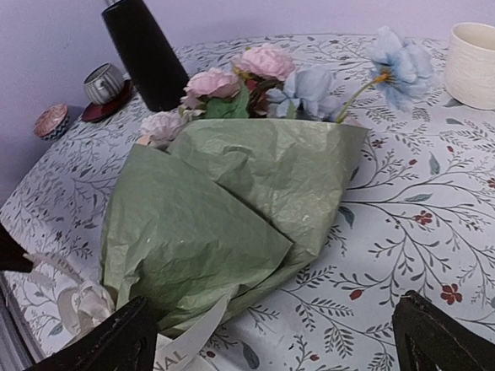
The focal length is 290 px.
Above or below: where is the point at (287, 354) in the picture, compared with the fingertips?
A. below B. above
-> A.
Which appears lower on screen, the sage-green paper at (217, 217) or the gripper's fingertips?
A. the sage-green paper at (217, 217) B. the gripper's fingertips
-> B.
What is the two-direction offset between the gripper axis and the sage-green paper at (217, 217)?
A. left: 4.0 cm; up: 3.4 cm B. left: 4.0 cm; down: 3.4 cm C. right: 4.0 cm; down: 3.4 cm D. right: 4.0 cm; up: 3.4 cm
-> B.
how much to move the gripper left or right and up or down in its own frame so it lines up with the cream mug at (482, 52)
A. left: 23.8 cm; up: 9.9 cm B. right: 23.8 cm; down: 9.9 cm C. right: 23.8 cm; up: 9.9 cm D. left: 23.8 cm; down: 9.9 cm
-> C.
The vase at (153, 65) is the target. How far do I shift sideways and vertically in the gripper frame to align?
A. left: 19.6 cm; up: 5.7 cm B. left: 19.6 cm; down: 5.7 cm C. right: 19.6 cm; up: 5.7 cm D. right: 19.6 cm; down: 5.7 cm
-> A.
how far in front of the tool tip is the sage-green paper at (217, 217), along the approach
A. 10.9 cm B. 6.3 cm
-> A.
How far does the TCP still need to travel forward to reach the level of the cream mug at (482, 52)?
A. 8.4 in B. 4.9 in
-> A.
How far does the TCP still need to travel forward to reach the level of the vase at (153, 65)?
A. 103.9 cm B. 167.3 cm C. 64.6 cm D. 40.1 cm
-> D.
